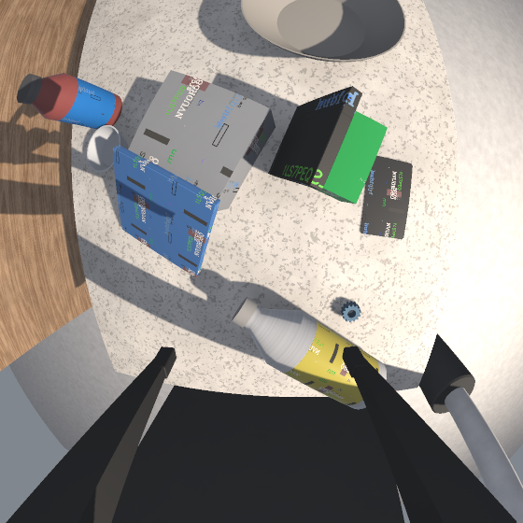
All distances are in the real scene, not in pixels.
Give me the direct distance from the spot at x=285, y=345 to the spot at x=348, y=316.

91 mm

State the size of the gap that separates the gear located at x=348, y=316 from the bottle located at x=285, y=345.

18 mm

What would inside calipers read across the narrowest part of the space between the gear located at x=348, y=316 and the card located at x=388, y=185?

79 mm

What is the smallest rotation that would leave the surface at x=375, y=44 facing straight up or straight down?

53°

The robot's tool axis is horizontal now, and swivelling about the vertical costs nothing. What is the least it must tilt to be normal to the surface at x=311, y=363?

76°

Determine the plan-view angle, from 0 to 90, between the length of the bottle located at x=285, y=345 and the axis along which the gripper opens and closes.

34°

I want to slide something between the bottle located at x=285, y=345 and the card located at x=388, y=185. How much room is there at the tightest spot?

105 mm

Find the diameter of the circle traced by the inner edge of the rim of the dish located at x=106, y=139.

55 mm

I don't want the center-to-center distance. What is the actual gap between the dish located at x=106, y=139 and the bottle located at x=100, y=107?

6 mm

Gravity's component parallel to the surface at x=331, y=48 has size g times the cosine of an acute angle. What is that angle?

90°

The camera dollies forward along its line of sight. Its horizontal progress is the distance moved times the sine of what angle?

17°

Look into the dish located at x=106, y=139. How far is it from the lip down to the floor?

20 mm

